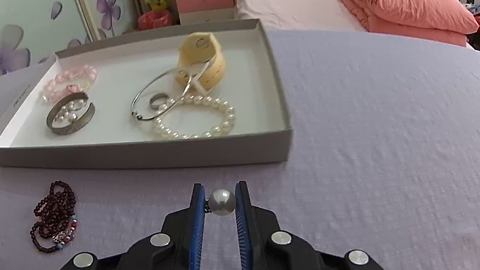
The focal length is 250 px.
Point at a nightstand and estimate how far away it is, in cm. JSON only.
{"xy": [207, 3], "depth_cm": 173.4}
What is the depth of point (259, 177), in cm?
18.3
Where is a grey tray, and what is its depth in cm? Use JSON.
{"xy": [139, 155], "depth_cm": 18.2}
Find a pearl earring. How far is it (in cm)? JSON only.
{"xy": [222, 201], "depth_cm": 11.9}
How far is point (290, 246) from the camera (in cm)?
6.9
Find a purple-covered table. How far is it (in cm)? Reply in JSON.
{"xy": [405, 169], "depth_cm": 16.7}
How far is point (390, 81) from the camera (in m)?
0.247
